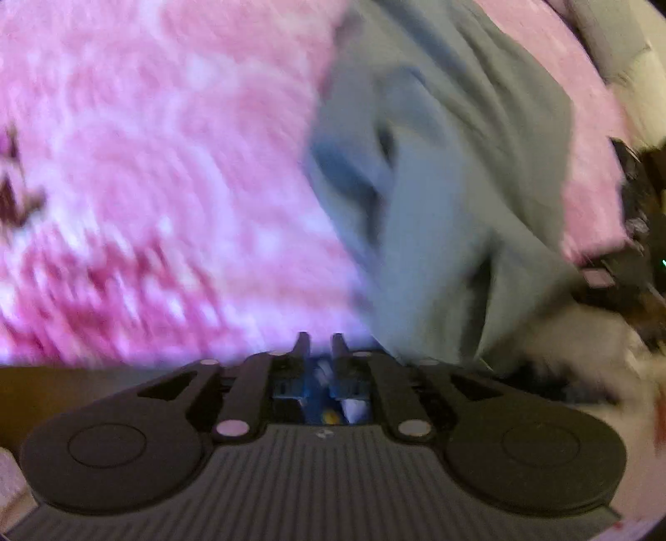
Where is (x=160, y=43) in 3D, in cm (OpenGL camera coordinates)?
(-14.7, 20.3, -19.6)

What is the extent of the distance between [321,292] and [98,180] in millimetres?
199

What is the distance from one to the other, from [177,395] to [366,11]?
363 mm

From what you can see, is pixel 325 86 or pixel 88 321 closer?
pixel 88 321

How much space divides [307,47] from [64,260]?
0.916 feet

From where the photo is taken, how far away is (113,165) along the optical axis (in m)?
0.189

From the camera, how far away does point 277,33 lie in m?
0.232

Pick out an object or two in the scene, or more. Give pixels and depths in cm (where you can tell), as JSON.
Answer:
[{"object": "grey garment", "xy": [437, 187]}, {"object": "pink blanket", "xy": [167, 167], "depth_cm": 20.4}]

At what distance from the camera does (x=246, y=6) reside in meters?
0.221

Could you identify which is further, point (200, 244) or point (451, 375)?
point (200, 244)

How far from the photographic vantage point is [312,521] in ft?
0.123

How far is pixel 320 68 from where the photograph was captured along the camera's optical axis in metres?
0.246

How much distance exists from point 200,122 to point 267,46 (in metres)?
0.101

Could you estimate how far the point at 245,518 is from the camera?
3.7 centimetres

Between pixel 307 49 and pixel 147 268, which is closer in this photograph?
pixel 147 268

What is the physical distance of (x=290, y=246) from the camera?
23.8 centimetres

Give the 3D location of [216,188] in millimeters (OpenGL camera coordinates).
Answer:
(-80, 61, -218)

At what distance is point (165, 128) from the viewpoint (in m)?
0.203
